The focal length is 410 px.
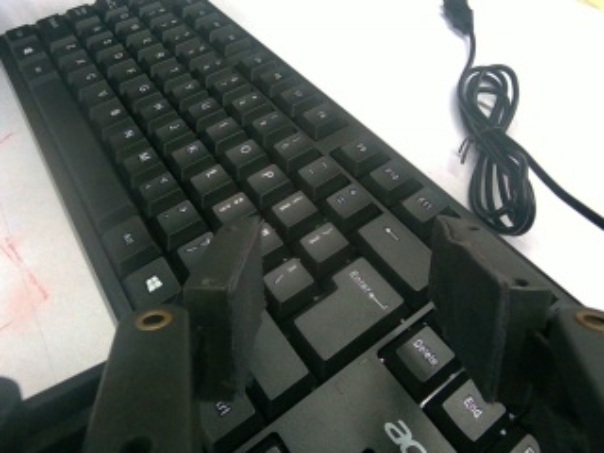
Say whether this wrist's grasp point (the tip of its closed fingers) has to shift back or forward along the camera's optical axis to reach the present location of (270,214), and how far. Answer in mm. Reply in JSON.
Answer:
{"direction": "forward", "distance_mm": 46}

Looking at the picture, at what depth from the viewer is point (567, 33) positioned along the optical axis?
275mm

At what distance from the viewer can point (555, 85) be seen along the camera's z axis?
0.239 m

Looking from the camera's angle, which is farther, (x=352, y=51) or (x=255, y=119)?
(x=352, y=51)

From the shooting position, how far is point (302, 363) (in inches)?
4.89

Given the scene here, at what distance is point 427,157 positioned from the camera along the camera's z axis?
0.668 ft

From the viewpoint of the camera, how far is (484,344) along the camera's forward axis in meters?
0.075

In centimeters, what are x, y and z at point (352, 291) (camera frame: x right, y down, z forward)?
(1.7, 2.2, 13.6)

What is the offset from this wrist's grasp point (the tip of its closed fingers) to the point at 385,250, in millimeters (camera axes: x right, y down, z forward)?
(18, 2, 32)

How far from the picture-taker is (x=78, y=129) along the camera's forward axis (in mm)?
196

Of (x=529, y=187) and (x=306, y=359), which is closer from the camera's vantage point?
(x=306, y=359)

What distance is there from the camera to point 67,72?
223 millimetres

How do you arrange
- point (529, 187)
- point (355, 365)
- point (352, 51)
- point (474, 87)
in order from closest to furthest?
point (355, 365), point (529, 187), point (474, 87), point (352, 51)

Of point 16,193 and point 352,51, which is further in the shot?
point 352,51

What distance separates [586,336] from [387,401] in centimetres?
7.0

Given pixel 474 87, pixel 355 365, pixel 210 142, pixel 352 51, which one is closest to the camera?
pixel 355 365

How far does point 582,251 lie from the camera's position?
0.167m

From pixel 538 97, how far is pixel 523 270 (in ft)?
0.671

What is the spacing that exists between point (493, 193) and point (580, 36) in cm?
17.5

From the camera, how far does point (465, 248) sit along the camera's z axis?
8.2cm

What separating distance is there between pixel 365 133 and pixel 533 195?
7.4cm

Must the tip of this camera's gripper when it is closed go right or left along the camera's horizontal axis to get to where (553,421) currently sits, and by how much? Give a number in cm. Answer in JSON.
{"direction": "right", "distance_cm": 2.9}

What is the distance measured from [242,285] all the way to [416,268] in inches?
3.12

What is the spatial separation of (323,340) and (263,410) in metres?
0.027

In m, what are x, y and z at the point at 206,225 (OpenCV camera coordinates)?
(-0.037, 0.000, 0.160)

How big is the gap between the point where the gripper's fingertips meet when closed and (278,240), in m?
0.042

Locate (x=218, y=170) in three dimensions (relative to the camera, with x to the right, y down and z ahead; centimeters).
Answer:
(-3.5, -2.3, 17.2)
